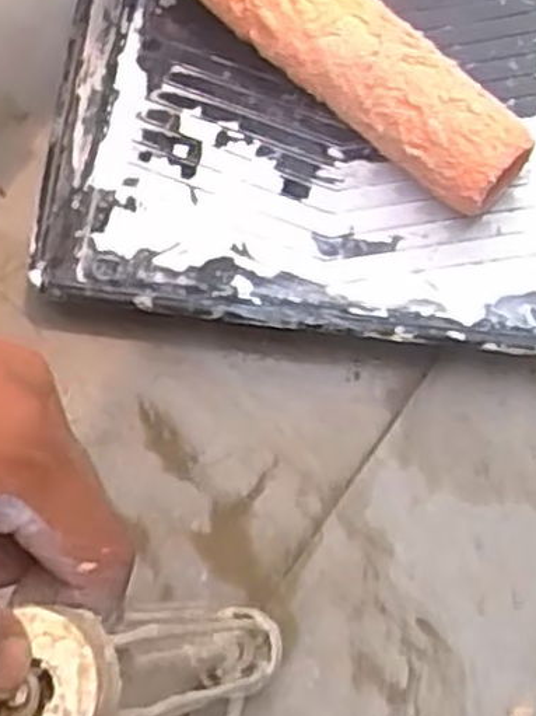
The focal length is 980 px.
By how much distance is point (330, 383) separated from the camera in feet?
1.615

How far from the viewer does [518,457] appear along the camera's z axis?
472 mm

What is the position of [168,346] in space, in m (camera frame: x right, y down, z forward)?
(-0.050, -0.007, 0.506)

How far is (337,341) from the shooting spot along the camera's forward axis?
1.631 feet

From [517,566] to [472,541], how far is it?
0.91 inches

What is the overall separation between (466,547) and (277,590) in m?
0.090

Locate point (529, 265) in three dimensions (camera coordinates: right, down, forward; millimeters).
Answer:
(128, -45, 468)

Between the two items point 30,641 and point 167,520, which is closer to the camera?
point 30,641

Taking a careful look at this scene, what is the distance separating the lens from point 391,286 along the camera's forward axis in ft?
1.560

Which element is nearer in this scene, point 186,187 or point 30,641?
point 30,641

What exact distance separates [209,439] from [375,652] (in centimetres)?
12.6

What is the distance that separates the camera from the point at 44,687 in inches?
9.32

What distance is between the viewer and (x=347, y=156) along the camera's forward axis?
491mm

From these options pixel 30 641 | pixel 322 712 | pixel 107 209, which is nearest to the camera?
pixel 30 641

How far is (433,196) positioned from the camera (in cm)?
46.5

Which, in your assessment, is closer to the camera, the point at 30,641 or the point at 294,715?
the point at 30,641

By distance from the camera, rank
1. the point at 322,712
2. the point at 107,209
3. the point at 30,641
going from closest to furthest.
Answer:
the point at 30,641 < the point at 322,712 < the point at 107,209

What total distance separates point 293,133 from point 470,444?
0.595 feet

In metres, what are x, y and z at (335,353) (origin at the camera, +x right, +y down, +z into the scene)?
(0.034, -0.003, 0.497)

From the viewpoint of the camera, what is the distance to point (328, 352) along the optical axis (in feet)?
1.634

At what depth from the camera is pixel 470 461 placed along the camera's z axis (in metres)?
0.475

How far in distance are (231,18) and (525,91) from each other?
0.156m

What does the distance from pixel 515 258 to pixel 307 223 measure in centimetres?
10.5
